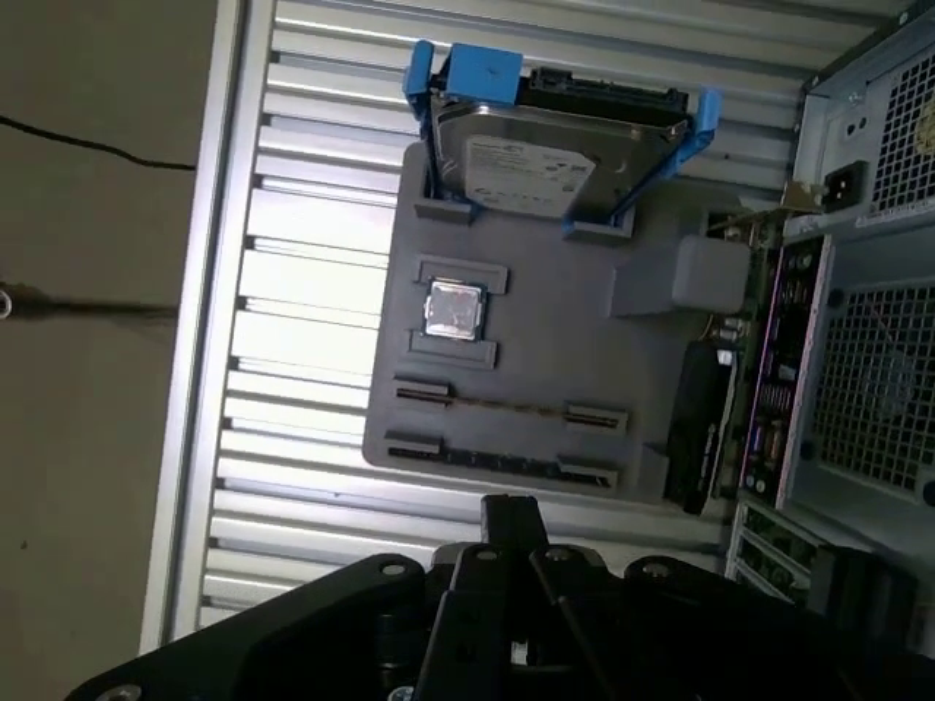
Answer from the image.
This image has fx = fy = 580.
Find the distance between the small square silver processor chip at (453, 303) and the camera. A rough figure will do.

About 35cm from the camera.

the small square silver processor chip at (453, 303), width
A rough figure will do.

Close to 4cm.

